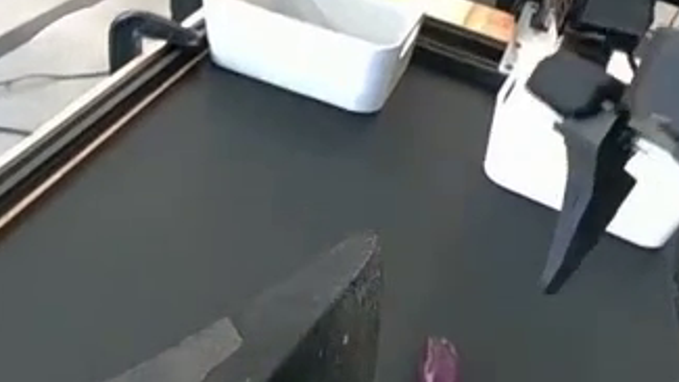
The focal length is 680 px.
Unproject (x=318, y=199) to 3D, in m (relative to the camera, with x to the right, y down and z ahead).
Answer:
(-0.014, 0.006, 0.567)

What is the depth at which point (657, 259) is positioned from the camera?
557mm

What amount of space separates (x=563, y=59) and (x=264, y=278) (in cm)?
28.4

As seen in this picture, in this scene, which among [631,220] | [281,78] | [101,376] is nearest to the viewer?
[101,376]

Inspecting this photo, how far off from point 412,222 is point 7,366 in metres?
0.286

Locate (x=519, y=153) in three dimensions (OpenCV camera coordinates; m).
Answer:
(0.156, -0.032, 0.569)

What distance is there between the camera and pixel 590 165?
0.287 metres

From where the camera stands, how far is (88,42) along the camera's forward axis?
218.2 centimetres

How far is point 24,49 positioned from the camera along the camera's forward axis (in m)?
2.115

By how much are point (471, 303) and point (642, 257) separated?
0.173 m

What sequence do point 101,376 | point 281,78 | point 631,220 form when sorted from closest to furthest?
point 101,376
point 631,220
point 281,78

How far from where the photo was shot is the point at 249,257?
517mm

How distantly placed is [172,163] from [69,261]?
4.53 inches

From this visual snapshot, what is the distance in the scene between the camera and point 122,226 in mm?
527

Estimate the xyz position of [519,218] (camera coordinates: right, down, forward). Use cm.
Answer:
(15.7, 2.4, 57.5)

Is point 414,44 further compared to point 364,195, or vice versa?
point 414,44

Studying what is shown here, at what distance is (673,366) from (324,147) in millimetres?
341

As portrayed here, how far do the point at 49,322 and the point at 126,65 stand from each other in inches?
10.13

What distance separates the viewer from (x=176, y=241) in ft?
1.711

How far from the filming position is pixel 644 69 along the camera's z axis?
227 millimetres

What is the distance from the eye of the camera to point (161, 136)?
1.970ft

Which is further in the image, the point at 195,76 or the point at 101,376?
the point at 195,76
